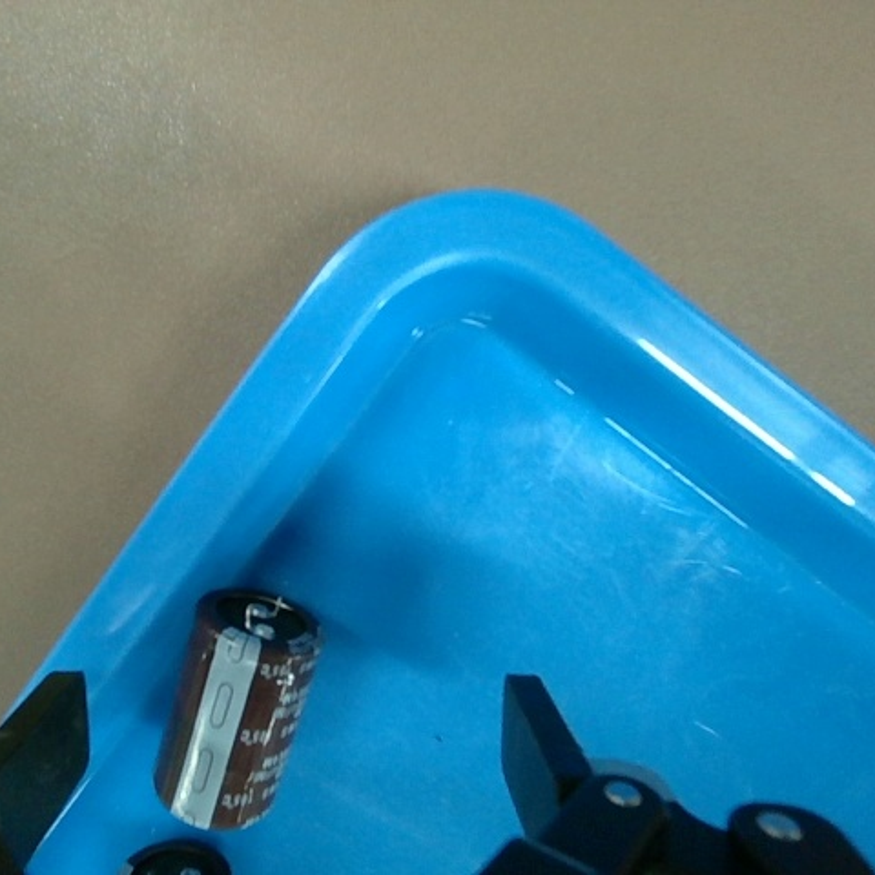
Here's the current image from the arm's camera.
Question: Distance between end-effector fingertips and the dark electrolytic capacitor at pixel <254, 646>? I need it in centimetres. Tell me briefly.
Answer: Looks like 2.9 cm.

